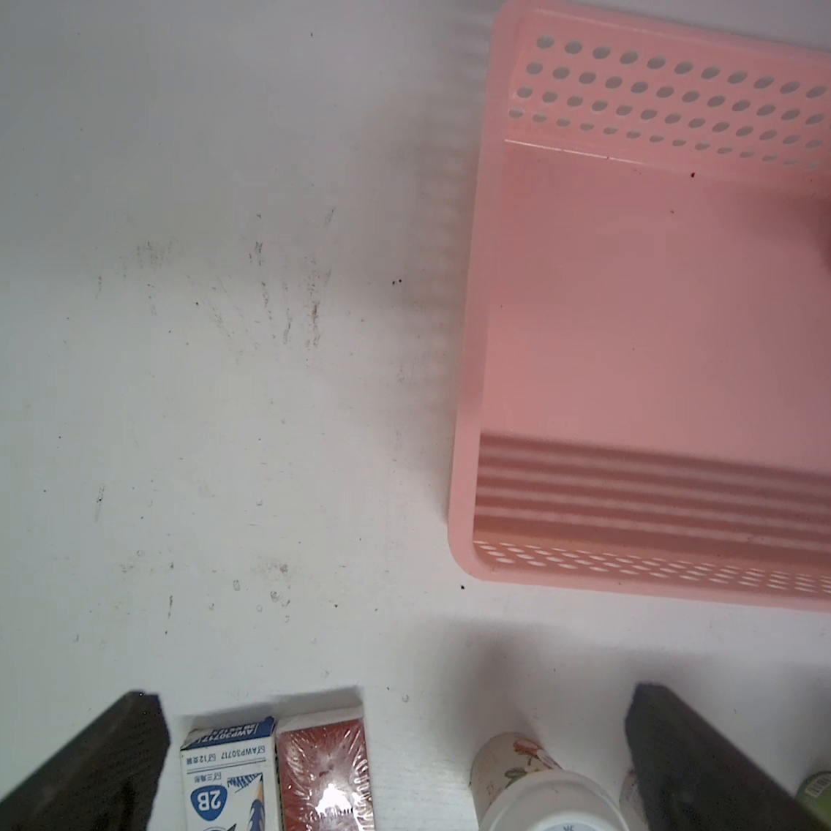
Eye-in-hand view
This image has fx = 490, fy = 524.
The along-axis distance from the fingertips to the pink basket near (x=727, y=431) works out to 21.3 cm.
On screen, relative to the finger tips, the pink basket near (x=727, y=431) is higher.
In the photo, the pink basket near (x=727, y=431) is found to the right of the gripper.
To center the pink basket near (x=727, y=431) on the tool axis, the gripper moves 20.5 cm to the right and 5.0 cm down.
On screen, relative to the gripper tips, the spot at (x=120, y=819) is lower.
